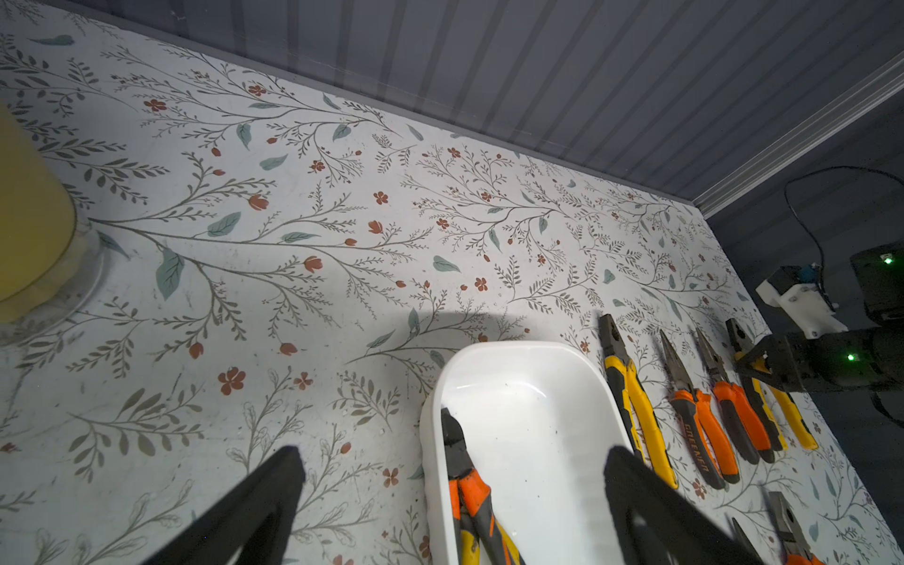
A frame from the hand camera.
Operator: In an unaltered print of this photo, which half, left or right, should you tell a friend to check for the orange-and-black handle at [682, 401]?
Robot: right
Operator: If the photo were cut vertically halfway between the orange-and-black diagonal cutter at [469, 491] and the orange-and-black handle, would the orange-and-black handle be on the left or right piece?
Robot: right
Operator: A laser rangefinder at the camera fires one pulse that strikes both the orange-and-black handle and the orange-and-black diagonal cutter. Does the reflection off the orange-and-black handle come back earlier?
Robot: no
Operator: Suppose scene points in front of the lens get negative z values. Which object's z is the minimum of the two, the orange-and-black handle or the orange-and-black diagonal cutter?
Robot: the orange-and-black handle
